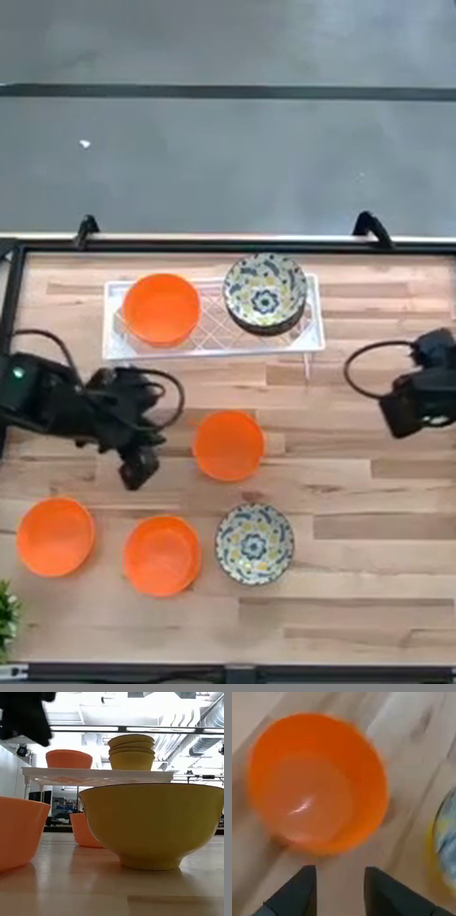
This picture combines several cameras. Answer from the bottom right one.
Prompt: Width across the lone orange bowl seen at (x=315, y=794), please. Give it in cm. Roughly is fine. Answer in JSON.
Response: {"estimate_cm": 12}

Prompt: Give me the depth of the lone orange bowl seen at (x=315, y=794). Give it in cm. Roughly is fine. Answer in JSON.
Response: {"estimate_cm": 29}

